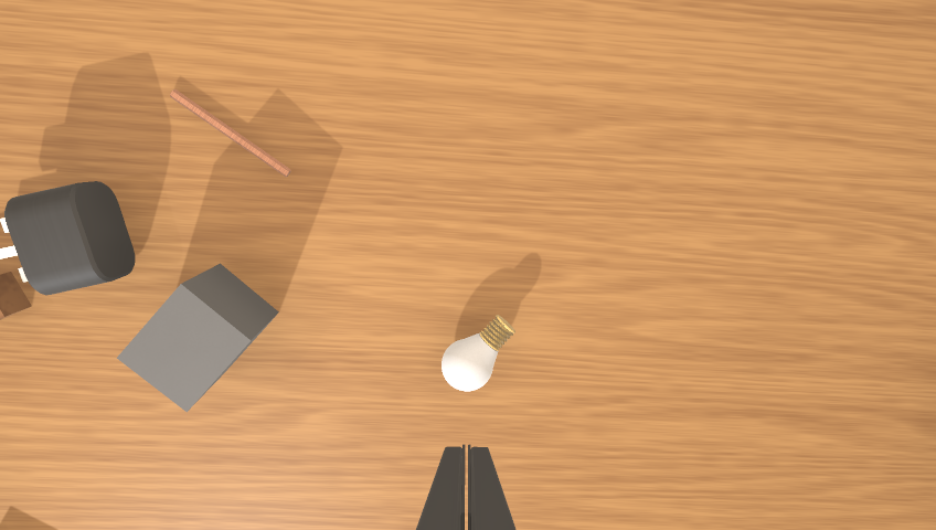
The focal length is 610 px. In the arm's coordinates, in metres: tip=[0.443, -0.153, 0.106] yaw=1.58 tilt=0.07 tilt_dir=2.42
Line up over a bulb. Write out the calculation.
Bulb: at (475, 356)
Spot straight below the gripper: (458, 363)
Gap right in the image ~ 0.007 m
Gap up in the image ~ 0.002 m
Image right, in the arm's axes = (cos(yaw), sin(yaw)) = (cos(1.58), sin(1.58)) = (-0.009, 1.000)
Image up, in the arm's axes = (-sin(yaw), cos(yaw)) = (-1.000, -0.009)
Move = gap right * image right + gap up * image up = 0.007 * (-0.009, 1.000) + 0.002 * (-1.000, -0.009) = (-0.002, 0.007) m
Target = tip + move = (0.443, -0.153) + (-0.002, 0.007) = (0.441, -0.146) m
Length of the move = sqrt((-0.002)**2 + 0.007**2) = 0.007 m
Lined up before moving (within 0.02 m)? 0.007 < 0.02, so yes
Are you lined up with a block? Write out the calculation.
Block: at (198, 335)
Spot straight below the gripper: (458, 363)
Gap right in the image ~ -0.102 m
Gap up in the image ~ 0.020 m
Image right, in the arm's axes = (cos(yaw), sin(yaw)) = (cos(1.58), sin(1.58)) = (-0.009, 1.000)
Image up, in the arm's axes = (-sin(yaw), cos(yaw)) = (-1.000, -0.009)
Move = gap right * image right + gap up * image up = -0.102 * (-0.009, 1.000) + 0.020 * (-1.000, -0.009) = (-0.019, -0.102) m
Target = tip + move = (0.443, -0.153) + (-0.019, -0.102) = (0.424, -0.255) m
Length of the move = sqrt((-0.019)**2 + (-0.102)**2) = 0.104 m
Lined up (within 0.02 m)? 0.104 >= 0.02, so no
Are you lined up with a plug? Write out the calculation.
Plug: at (68, 237)
Spot straight below the gripper: (458, 363)
Gap right in the image ~ -0.151 m
Gap up in the image ~ 0.057 m
Image right, in the arm's axes = (cos(yaw), sin(yaw)) = (cos(1.58), sin(1.58)) = (-0.009, 1.000)
Image up, in the arm's axes = (-sin(yaw), cos(yaw)) = (-1.000, -0.009)
Move = gap right * image right + gap up * image up = -0.151 * (-0.009, 1.000) + 0.057 * (-1.000, -0.009) = (-0.056, -0.152) m
Target = tip + move = (0.443, -0.153) + (-0.056, -0.152) = (0.387, -0.305) m
Length of the move = sqrt((-0.056)**2 + (-0.152)**2) = 0.162 m
Lined up (within 0.02 m)? 0.162 >= 0.02, so no
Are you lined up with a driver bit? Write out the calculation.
Driver bit: at (230, 133)
Spot straight below the gripper: (458, 363)
Gap right in the image ~ -0.097 m
Gap up in the image ~ 0.098 m
Image right, in the arm's axes = (cos(yaw), sin(yaw)) = (cos(1.58), sin(1.58)) = (-0.009, 1.000)
Image up, in the arm's axes = (-sin(yaw), cos(yaw)) = (-1.000, -0.009)
Move = gap right * image right + gap up * image up = -0.097 * (-0.009, 1.000) + 0.098 * (-1.000, -0.009) = (-0.097, -0.098) m
Target = tip + move = (0.443, -0.153) + (-0.097, -0.098) = (0.346, -0.251) m
Length of the move = sqrt((-0.097)**2 + (-0.098)**2) = 0.138 m
Lined up (within 0.02 m)? 0.138 >= 0.02, so no
